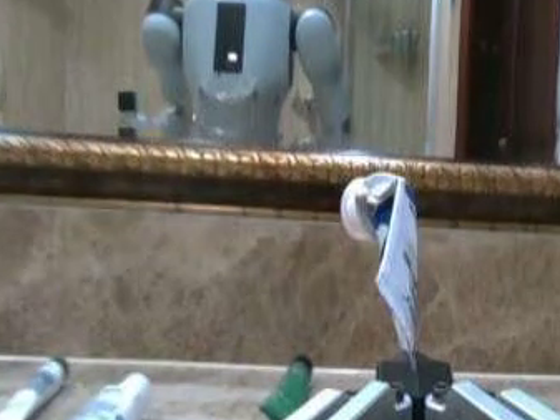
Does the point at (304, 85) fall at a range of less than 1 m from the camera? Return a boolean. true
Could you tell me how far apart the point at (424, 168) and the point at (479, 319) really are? 0.146 m
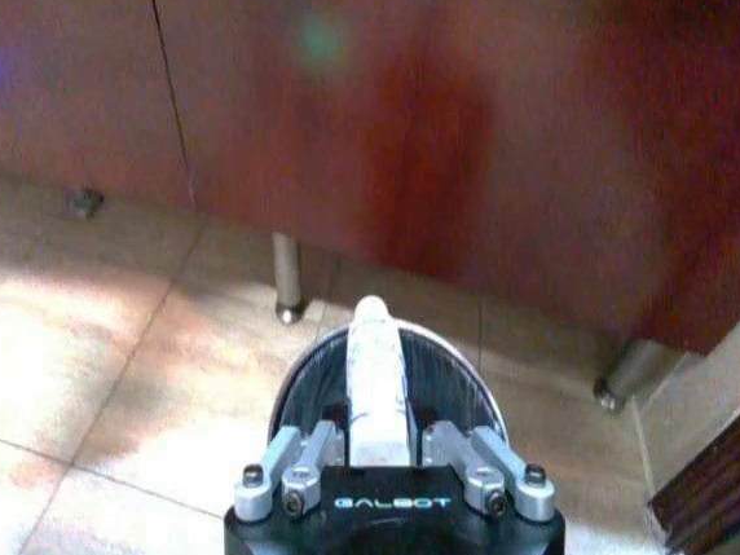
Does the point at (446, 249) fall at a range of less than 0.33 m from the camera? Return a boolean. false
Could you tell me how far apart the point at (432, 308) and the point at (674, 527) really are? 0.445 m
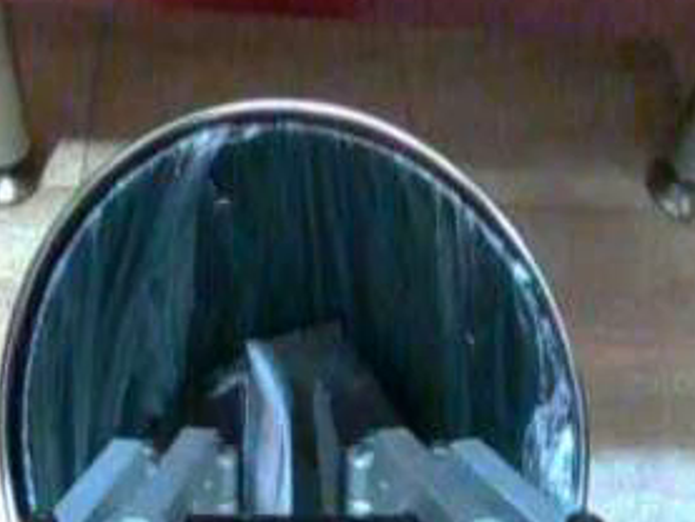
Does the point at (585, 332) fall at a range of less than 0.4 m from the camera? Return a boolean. false
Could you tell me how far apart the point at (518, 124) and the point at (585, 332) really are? 0.173 m
